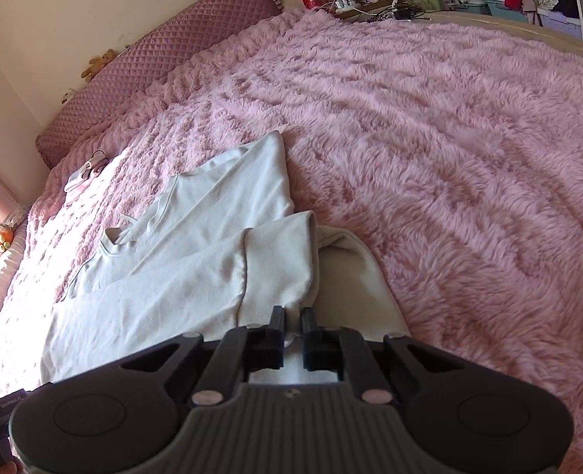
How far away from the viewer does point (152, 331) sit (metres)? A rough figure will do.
0.24 m
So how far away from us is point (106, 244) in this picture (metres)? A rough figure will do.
0.43 m
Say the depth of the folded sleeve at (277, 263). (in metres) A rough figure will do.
0.19 m
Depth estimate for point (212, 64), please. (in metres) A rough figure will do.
1.30 m
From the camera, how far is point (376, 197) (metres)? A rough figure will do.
0.23 m
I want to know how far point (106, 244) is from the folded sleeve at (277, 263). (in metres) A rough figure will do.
0.39 m
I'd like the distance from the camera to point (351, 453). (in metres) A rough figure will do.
0.04 m
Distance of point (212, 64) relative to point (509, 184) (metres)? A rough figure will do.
1.54 m
